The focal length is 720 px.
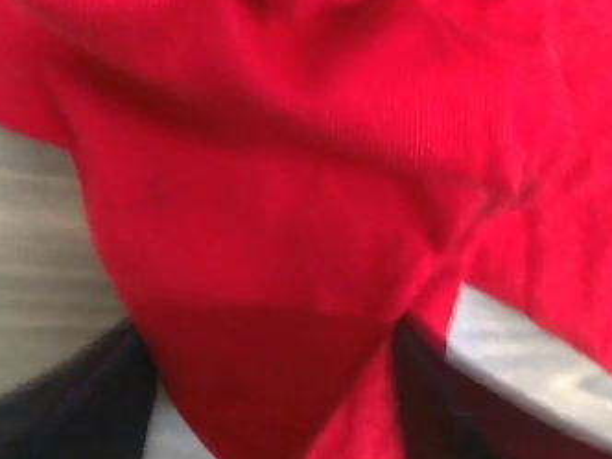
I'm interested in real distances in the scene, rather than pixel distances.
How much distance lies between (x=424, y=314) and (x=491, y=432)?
2.97 inches

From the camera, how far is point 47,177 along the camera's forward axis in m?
0.14

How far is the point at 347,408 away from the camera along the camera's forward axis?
16.3cm

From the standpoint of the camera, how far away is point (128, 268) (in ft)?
0.43

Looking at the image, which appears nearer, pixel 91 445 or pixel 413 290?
pixel 91 445

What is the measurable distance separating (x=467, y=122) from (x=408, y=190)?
21 millimetres

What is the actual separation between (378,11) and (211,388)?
7.7 centimetres

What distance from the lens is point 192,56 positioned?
110 millimetres

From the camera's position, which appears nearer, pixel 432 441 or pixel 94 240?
pixel 432 441

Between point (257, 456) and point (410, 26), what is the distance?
0.09 m

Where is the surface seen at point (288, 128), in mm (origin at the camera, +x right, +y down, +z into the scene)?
(-3, -17, 121)

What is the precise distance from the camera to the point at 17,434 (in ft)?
0.27

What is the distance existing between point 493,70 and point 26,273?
0.10m

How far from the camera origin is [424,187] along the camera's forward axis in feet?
0.45

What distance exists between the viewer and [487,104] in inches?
4.82

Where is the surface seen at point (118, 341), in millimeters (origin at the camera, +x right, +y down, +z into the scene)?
(-33, 20, 125)

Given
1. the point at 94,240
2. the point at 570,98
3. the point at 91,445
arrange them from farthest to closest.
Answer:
the point at 570,98, the point at 94,240, the point at 91,445

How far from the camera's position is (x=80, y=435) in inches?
3.94

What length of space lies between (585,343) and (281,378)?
0.288 ft

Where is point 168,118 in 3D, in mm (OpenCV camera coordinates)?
(-24, -19, 124)

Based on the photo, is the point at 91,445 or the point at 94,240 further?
the point at 94,240

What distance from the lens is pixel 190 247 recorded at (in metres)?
0.13

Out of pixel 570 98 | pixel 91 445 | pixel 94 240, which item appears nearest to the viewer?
pixel 91 445
